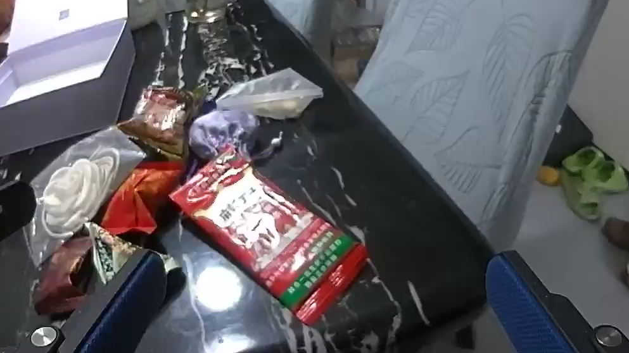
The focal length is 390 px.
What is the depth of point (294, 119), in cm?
36.6
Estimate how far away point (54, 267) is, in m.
0.21
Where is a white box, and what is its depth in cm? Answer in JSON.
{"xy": [57, 54], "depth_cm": 49.3}
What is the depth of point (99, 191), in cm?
25.8
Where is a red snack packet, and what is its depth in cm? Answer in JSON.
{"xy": [294, 252], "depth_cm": 22.0}
